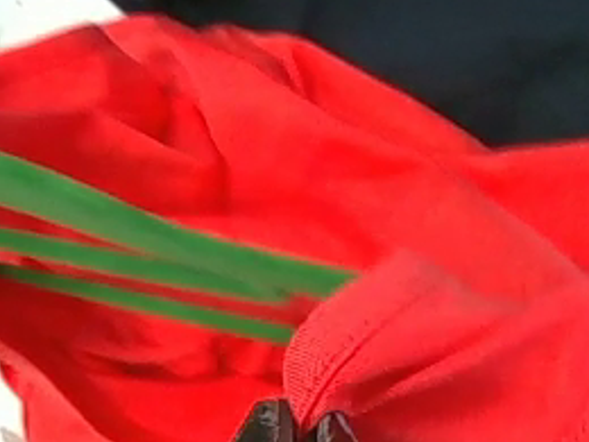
Give me the difference in range between the point at (166, 55) and the point at (37, 182), the first being farther. A rough figure will do.
Answer: Approximately 7in
What is the distance between the camera and the point at (155, 55)? A rough figure will do.
Answer: Approximately 14in
Checking: how far is the point at (266, 438) from my camera right now? A rough figure will do.
Answer: Approximately 5in
Say the depth of the point at (422, 406). A rough figure will do.
Answer: Approximately 6in
What is the distance between the camera and the point at (261, 26)? A rough figure will do.
Answer: Approximately 15in
